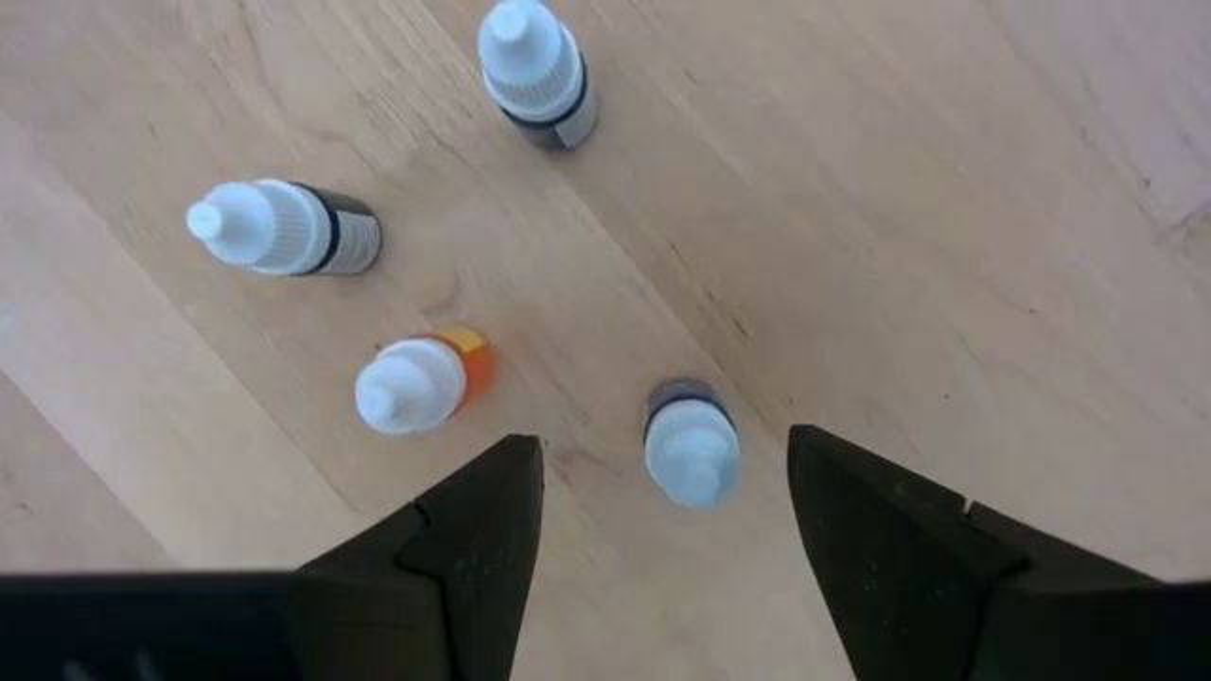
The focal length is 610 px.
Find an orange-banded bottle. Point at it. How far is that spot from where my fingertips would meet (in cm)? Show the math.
Where the fingertips would meet: at (667, 448), depth: about 10.9 cm
Orange-banded bottle: at (430, 371), depth: about 10.8 cm
Ahead = object depth - fingertip depth = 10.8 - 10.9 = -0.1 cm
Right of the fingertips: about -4.2 cm
Down from the fingertips: about -1.4 cm
Total distance = sqrt(ahead^2 + right^2 + down^2) = sqrt((-0.1)^2 + (-4.2)^2 + (-1.4)^2) = 4.4 cm
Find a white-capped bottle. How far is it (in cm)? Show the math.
Pixel: (275, 226)
Edge pixels: (283, 182), (283, 273)
Size in pixels = 273 - 182 = 91 px
Physical size: about 1.7 cm
Depth = focal length * physical size / size in pixels = 610 * 1.7 / 91 = 11.4 cm
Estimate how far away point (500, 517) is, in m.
0.075
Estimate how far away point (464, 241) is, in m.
0.141
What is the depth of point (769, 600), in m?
0.146
